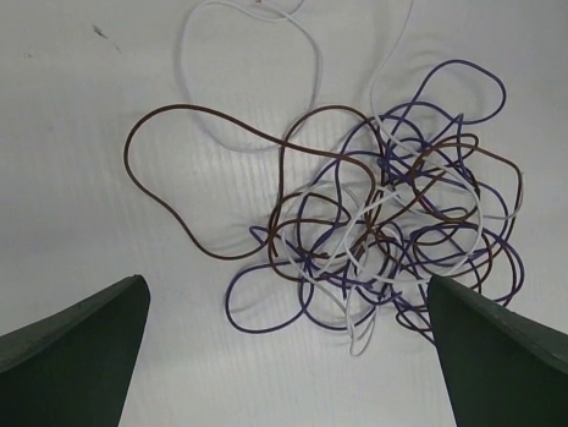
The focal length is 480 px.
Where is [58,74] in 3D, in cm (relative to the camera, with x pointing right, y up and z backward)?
(-10.6, 6.5, -22.7)

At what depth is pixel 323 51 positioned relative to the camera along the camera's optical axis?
257 millimetres

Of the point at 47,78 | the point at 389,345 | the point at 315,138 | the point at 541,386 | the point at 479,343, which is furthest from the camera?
the point at 389,345

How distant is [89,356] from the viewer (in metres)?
0.11

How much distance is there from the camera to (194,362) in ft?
0.84

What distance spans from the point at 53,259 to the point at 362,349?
17.6 centimetres

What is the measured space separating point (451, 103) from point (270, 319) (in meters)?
0.16

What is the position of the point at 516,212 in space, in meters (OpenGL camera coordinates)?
(0.144, 0.001, -0.294)

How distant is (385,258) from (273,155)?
89 mm

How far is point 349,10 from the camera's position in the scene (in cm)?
25.9

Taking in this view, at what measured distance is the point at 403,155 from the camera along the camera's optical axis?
27.4cm

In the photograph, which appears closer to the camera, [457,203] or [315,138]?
[315,138]

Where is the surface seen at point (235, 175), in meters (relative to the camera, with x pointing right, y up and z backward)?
(-0.025, 0.020, -0.252)

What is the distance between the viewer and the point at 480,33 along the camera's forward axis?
0.28m

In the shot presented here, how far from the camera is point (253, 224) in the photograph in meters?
0.26

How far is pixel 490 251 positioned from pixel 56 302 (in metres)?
0.24

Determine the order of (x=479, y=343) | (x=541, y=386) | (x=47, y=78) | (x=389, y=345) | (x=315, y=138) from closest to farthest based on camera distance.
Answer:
1. (x=541, y=386)
2. (x=479, y=343)
3. (x=47, y=78)
4. (x=315, y=138)
5. (x=389, y=345)

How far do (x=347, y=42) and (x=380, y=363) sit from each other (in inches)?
7.32

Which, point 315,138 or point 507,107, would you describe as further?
point 507,107

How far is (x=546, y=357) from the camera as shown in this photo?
82mm

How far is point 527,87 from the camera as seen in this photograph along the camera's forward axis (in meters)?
0.29

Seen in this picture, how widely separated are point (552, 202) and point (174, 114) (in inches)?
9.48

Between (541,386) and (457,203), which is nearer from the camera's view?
(541,386)
